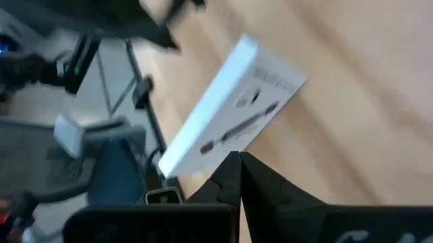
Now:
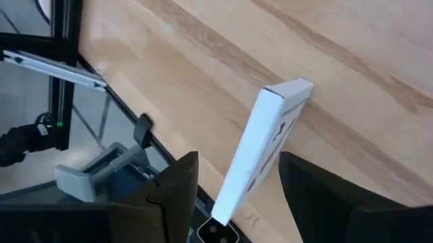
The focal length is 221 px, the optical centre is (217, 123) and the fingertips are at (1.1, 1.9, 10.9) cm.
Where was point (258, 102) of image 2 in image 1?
[233, 55]
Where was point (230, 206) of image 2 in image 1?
[177, 155]
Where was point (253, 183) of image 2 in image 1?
[210, 147]
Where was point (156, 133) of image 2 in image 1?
[152, 97]
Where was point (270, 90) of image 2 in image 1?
[248, 40]
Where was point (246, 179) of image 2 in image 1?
[200, 129]
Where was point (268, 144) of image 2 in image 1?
[232, 101]
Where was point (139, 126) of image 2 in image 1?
[139, 85]
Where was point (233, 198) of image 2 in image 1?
[182, 146]
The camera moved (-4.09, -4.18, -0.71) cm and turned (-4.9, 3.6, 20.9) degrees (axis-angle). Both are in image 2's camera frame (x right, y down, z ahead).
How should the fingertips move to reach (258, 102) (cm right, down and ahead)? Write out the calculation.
Same point in image 1: (233, 55)
Lens distortion: small
Without the rotation = (233, 55) rotated by (4.9, -3.6, -20.9) degrees = (190, 35)
Disparity in x = 190 − 258 = -68 px
Pixels from centre = 190 − 217 = -27 px
Depth = (focal length × move right − pixels from centre × move ahead) / disparity = (221 × (-4.09) − (-27) × (-0.71)) / (-68) = (-903.89 − 19.17) / (-68) = -923.06 / (-68) = 13.6 cm
Right of the camera = (x − centre x) × depth / focal length = (258 − 217) × 13.6 / 221 = 2.5 cm
Down from the camera = (y − centre y) × depth / focal length = (102 − 123) × 13.6 / 221 = -1.3 cm
Offset = (right, down, depth) − fingertips = (2.5, -1.3, 13.6) − (1.1, 1.9, 10.9) = (1.4, -3.2, 2.7) cm
Between the fingers? no
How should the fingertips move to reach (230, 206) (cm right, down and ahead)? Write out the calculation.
Same point in image 1: (177, 155)
Lens distortion: small
Without the rotation = (177, 155) rotated by (4.9, -3.6, -20.9) degrees = (174, 151)
Disparity in x = 174 − 230 = -56 px
Pixels from centre = 174 − 217 = -43 px
Depth = (focal length × move right − pixels from centre × move ahead) / disparity = (221 × (-4.09) − (-43) × (-0.71)) / (-56) = (-903.89 − 30.53) / (-56) = -934.42 / (-56) = 16.7 cm
Right of the camera = (x − centre x) × depth / focal length = (230 − 217) × 16.7 / 221 = 1.0 cm
Down from the camera = (y − centre y) × depth / focal length = (206 − 123) × 16.7 / 221 = 6.3 cm
Offset = (right, down, depth) − fingertips = (1.0, 6.3, 16.7) − (1.1, 1.9, 10.9) = (-0.1, 4.4, 5.8) cm
Between the fingers? no
